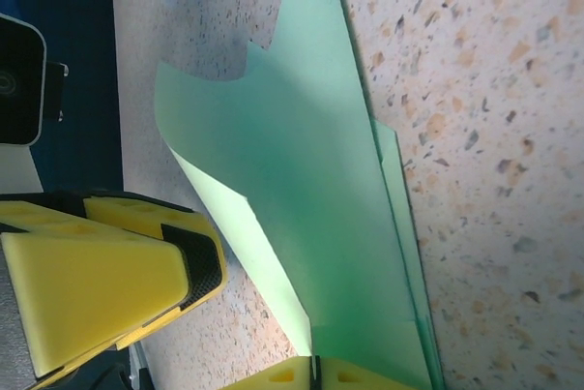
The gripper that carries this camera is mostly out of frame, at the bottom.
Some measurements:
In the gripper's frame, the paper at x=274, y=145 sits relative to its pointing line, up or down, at 4.3 centimeters up.
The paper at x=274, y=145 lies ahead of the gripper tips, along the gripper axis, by 6.1 centimeters.
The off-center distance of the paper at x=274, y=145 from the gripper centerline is 1.4 centimeters to the left.
